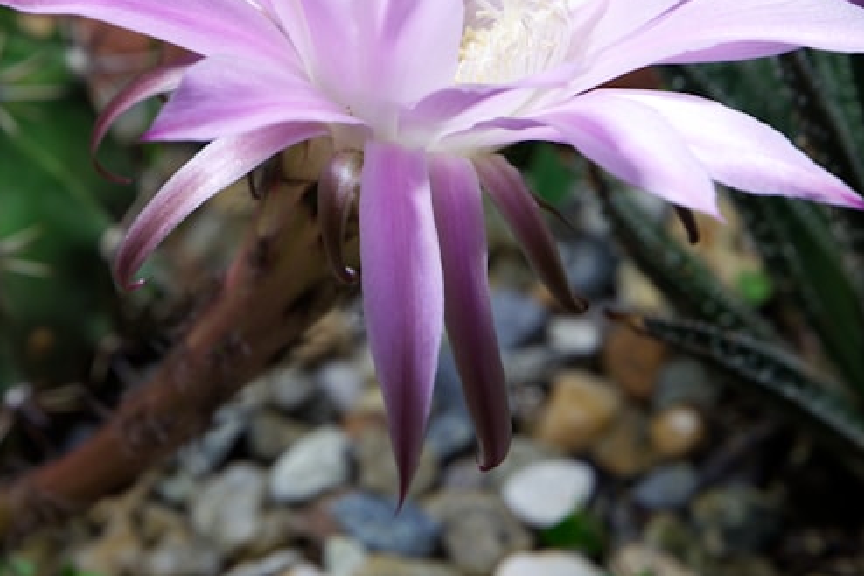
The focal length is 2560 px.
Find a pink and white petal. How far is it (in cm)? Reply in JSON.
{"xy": [403, 291], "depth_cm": 24.0}
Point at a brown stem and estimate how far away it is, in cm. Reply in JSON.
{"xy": [158, 401], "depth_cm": 29.8}
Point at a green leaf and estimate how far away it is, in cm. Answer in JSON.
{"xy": [789, 389], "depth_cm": 32.3}
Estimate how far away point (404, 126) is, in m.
0.249
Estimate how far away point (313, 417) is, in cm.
38.8
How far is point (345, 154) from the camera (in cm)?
25.2
